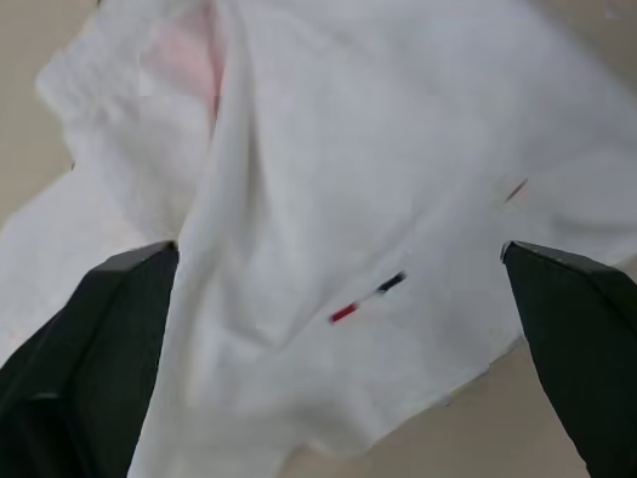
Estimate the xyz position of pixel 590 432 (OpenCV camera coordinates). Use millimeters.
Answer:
(43, 31, 79)

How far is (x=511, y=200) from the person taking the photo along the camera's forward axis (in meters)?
0.17

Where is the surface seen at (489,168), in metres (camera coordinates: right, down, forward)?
(0.060, -0.025, 0.172)

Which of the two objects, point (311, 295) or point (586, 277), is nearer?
point (586, 277)

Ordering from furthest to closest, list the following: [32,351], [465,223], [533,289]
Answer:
[465,223] > [533,289] > [32,351]

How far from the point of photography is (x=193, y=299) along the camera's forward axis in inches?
8.55

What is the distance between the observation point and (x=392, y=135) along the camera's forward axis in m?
0.19

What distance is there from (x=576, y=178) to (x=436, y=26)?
0.08 meters

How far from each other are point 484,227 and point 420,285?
0.098 ft

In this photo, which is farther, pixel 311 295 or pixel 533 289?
pixel 311 295

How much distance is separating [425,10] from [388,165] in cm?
6.6

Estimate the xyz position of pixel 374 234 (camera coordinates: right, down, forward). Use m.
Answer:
(0.021, -0.002, 0.186)

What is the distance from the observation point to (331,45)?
0.20m

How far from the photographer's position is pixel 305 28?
211mm

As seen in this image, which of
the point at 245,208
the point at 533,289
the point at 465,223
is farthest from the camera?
the point at 245,208

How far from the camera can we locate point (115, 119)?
0.839 ft

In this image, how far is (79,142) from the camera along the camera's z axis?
0.26 m

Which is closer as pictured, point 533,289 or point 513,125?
point 533,289

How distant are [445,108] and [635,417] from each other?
0.14m

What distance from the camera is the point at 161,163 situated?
0.24m

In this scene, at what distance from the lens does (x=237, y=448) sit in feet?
0.66

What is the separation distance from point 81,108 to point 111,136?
28mm

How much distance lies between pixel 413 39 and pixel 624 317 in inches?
5.93
